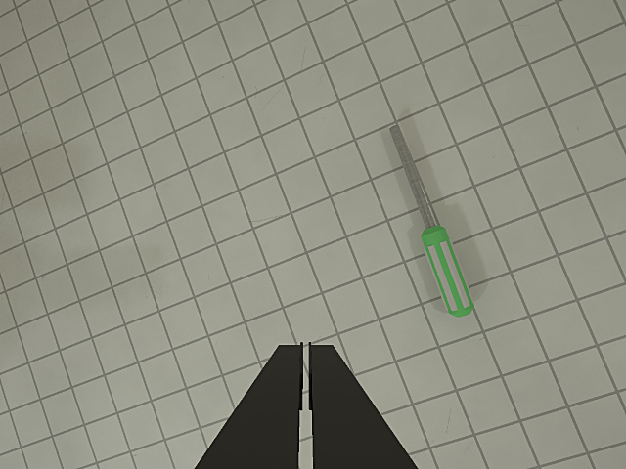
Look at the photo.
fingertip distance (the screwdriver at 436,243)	154 mm
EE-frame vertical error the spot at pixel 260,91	up by 84 mm
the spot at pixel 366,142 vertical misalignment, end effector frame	up by 52 mm
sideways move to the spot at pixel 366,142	right by 38 mm
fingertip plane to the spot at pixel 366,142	172 mm
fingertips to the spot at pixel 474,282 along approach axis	140 mm
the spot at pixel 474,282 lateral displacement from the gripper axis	right by 100 mm
